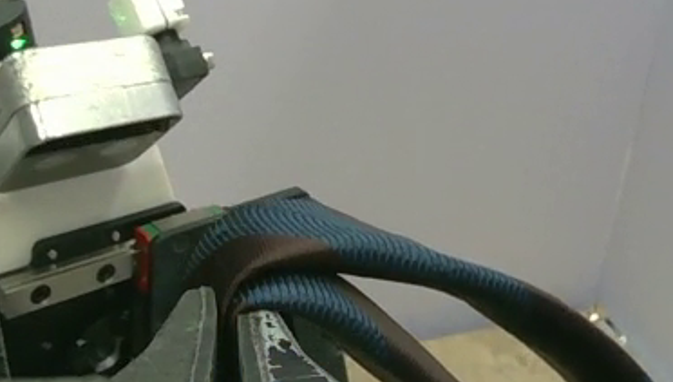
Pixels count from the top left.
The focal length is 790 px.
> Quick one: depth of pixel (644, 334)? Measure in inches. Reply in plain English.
From the viewpoint of this photo, pixel (644, 334) is 36.2 in away.
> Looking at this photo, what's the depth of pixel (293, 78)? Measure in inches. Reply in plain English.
Pixel (293, 78) is at a depth of 28.8 in.
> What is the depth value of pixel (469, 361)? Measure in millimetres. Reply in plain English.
The distance between the lens and pixel (469, 361) is 919 mm.
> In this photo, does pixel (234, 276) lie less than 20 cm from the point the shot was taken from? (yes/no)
yes
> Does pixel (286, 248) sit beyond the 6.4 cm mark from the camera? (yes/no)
yes
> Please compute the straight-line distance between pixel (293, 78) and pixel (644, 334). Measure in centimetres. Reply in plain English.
The real-world distance between pixel (293, 78) and pixel (644, 334) is approximately 49.1 cm.
